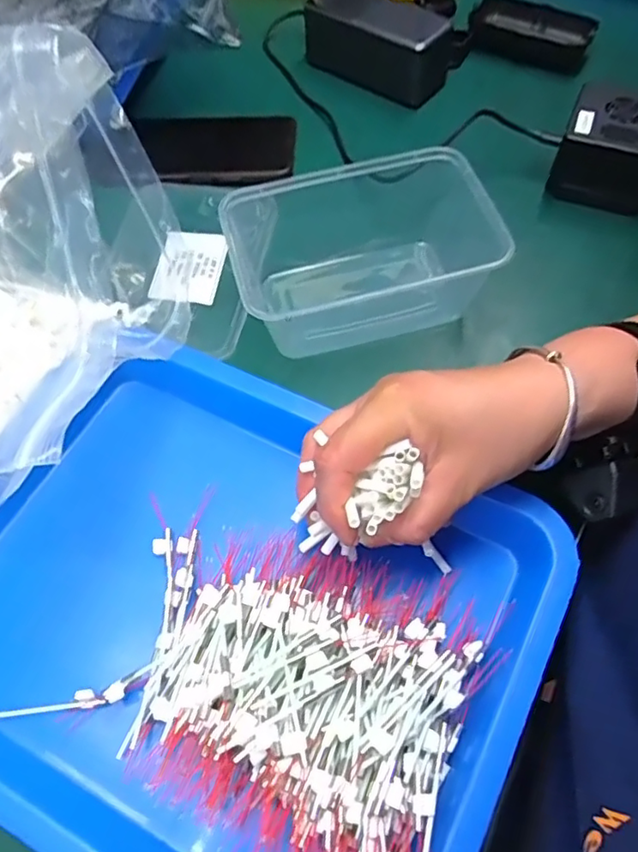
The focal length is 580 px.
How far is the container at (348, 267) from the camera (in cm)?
40.5
